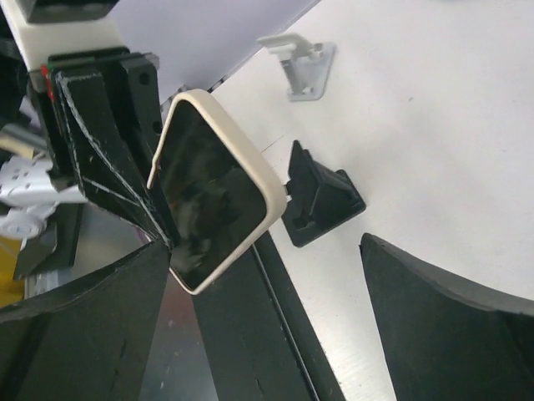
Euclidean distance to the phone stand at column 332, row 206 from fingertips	0.314 metres
